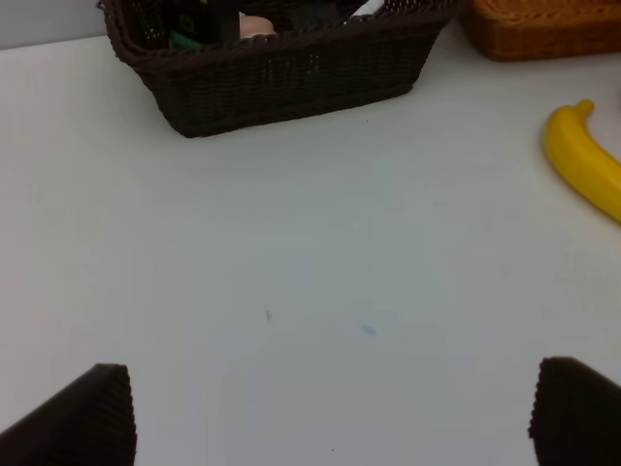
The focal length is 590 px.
Q: Report fingertip-to-banana located at [587, 160] range. (in inches) Answer in JSON.
A: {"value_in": 14.7}
Q: Which way in the onboard image, up or down, gets the tool pointing at the dark basket located at [282, 73]? Answer in JSON.
A: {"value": "up"}
Q: Along the approach direction, how far must the gripper still advance to reach the dark basket located at [282, 73] (inches)? Answer in JSON.
A: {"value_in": 14.5}
Q: In the left-right direction, how far is the dark basket located at [282, 73] from the fingers (inches)? Answer in JSON. Positive means right.
A: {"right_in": -1.1}
